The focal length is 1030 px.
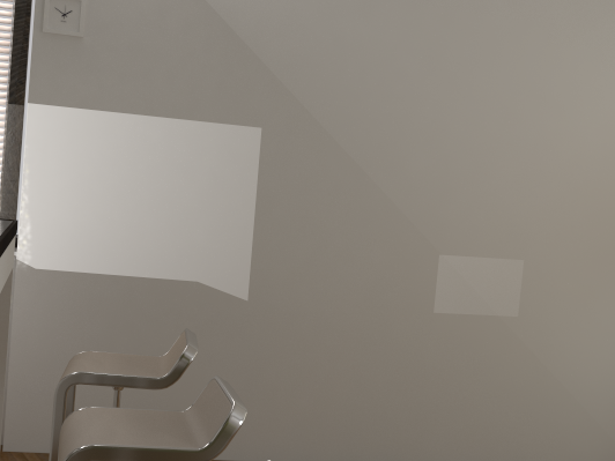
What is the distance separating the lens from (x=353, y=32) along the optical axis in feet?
16.6

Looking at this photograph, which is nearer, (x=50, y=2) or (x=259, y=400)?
(x=50, y=2)

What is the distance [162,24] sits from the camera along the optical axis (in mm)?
4837

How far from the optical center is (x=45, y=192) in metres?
4.76

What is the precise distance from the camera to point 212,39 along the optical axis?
489 centimetres

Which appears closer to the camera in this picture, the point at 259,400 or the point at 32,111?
the point at 32,111

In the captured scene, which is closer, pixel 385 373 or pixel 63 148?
pixel 63 148

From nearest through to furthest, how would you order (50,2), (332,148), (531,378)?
(50,2)
(332,148)
(531,378)

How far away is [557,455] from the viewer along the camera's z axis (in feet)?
17.9

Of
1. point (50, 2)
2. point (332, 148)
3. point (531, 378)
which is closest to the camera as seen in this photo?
point (50, 2)

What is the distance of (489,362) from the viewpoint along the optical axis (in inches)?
210

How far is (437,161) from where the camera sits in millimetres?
5190

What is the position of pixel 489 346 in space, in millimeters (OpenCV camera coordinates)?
(947, 602, 5324)

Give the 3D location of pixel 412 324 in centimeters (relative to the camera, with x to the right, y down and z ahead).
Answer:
(53, 48, 522)

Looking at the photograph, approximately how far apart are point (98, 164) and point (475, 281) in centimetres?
198

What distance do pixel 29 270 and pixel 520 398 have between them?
2599 mm

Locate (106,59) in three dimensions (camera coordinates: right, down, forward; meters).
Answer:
(-0.93, -0.79, 4.79)

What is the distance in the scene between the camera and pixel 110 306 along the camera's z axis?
4.86 m

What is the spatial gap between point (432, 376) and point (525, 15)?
188 centimetres

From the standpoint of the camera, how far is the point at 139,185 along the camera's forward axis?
4861 mm

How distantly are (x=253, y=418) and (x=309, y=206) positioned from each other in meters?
1.09

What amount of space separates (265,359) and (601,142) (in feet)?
6.82

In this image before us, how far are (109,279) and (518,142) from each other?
7.12ft
